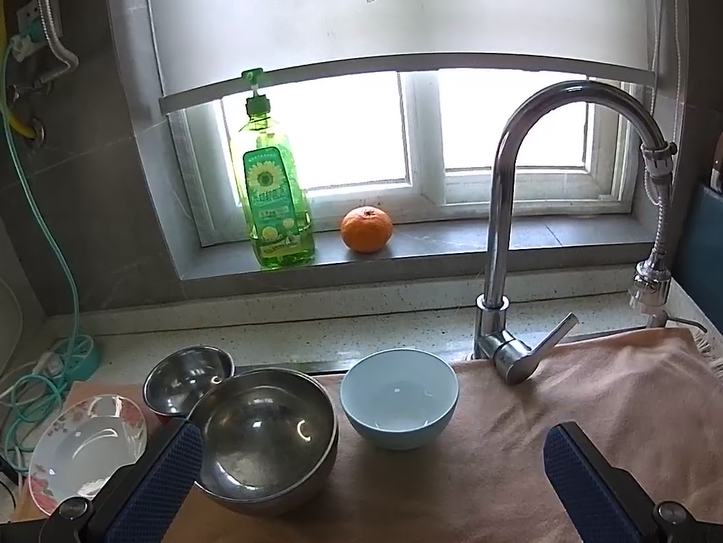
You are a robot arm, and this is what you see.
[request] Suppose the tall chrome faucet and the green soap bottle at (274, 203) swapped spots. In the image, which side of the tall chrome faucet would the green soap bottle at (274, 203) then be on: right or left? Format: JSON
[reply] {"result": "right"}
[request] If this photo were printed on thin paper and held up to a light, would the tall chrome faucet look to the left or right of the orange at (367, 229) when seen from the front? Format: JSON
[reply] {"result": "right"}
